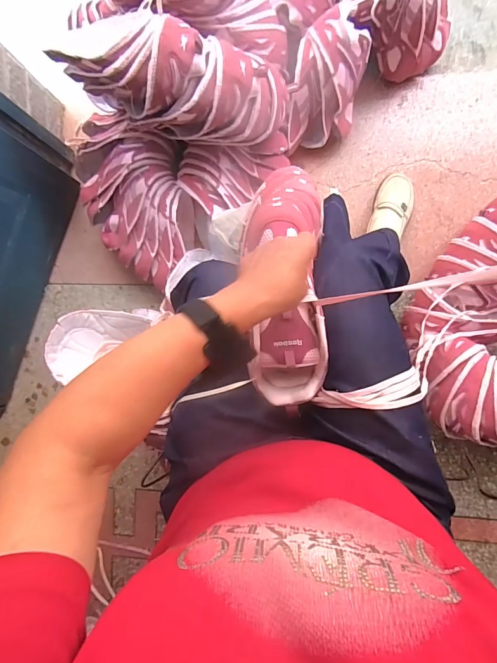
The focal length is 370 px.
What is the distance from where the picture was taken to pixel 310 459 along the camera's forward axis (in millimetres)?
368

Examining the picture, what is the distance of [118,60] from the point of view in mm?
658

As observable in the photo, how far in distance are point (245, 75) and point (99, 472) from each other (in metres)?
0.72

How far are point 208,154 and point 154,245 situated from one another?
241mm

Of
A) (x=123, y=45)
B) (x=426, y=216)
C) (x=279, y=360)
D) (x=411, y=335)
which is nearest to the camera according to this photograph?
(x=279, y=360)

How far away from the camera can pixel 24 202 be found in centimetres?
86.6

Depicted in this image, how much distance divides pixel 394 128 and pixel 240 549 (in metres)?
1.03

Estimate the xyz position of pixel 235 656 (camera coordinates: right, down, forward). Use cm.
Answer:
(-0.6, 15.0, 16.9)

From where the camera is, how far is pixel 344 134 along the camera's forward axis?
0.92 metres

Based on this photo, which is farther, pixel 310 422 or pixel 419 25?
pixel 419 25

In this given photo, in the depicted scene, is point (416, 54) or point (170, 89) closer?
point (170, 89)

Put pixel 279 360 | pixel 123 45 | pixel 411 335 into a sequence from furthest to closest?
1. pixel 411 335
2. pixel 123 45
3. pixel 279 360

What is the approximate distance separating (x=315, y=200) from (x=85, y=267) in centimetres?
71.9

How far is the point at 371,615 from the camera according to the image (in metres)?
0.18

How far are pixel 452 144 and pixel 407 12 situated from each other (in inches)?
11.70

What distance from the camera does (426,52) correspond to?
88.2cm

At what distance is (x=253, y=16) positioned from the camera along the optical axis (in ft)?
2.67

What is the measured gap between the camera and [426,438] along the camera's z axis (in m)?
0.45

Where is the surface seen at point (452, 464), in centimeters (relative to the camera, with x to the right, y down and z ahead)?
(48.7, 31.9, 88.2)

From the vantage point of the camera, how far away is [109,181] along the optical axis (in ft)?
2.82

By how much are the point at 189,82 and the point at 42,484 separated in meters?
0.70

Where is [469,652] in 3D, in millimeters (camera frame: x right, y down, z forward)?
(101, 147, 167)

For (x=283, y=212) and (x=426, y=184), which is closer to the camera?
(x=283, y=212)
